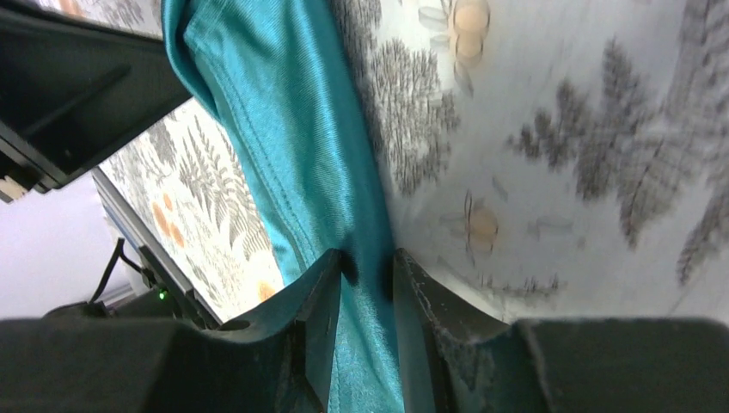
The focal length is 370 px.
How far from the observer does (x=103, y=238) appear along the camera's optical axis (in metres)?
0.686

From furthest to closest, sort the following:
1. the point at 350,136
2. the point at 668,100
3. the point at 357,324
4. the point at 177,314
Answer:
the point at 177,314 → the point at 357,324 → the point at 350,136 → the point at 668,100

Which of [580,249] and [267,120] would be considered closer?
[580,249]

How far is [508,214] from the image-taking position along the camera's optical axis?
0.111 metres

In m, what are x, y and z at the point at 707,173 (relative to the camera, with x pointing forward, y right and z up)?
(0.076, 0.070, 0.008)

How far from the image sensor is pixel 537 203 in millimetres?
104

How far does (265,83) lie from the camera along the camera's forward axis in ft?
0.488

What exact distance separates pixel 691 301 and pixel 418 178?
0.264ft

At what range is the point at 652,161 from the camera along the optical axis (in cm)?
8.2

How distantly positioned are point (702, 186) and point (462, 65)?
6.3 cm

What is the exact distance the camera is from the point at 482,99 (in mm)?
104

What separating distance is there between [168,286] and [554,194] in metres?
0.480

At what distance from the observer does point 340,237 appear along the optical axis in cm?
15.1

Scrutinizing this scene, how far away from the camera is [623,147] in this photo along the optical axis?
0.278 feet

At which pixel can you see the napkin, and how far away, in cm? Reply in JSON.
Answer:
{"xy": [292, 128], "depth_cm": 14.8}

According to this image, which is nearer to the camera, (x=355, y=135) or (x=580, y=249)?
(x=580, y=249)

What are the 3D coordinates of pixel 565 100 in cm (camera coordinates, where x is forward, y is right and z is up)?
(9.0, 4.8, 2.7)

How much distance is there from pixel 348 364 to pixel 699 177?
6.09 inches
